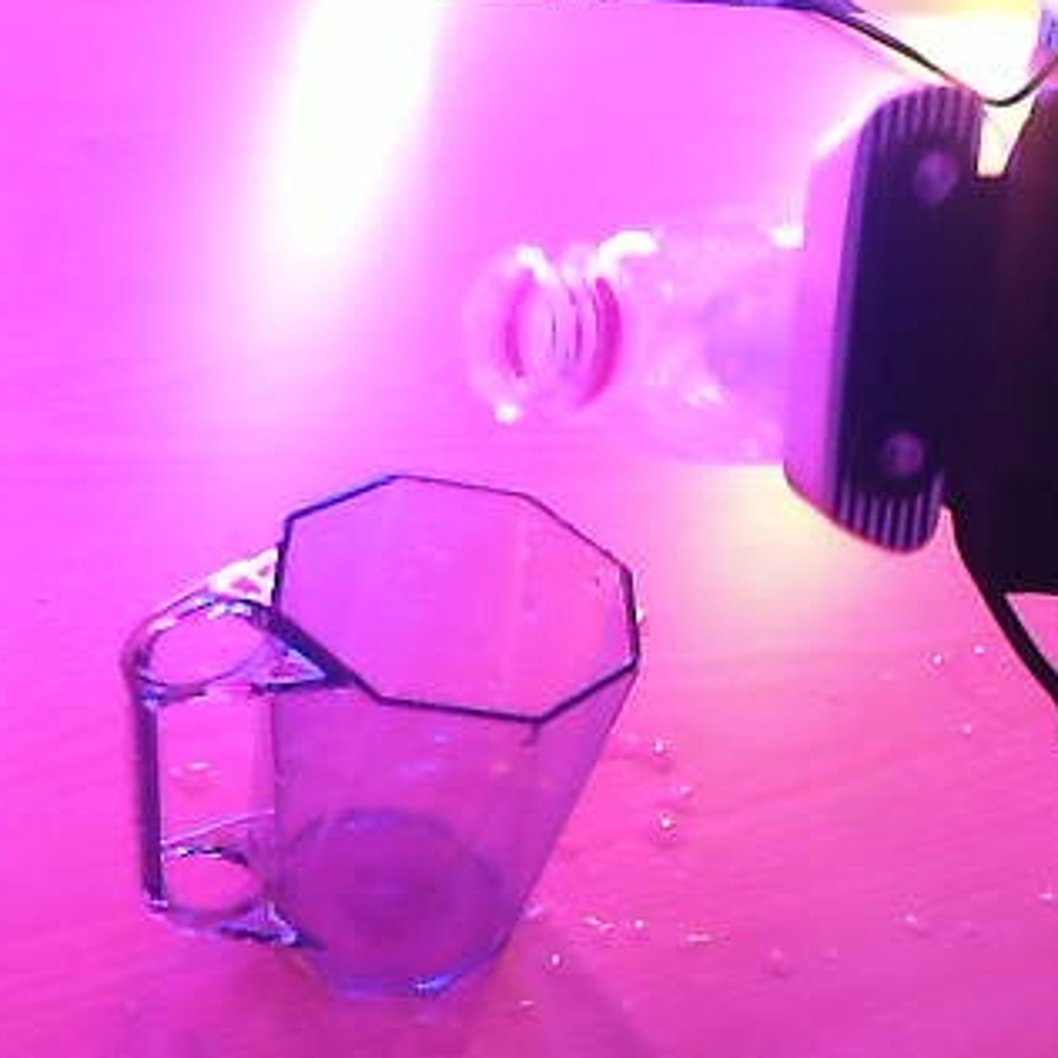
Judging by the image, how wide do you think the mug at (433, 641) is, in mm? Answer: 95 mm
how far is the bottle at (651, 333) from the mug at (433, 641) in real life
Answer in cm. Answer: 8 cm
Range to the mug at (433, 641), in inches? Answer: 13 in
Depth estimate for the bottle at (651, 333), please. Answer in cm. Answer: 32 cm
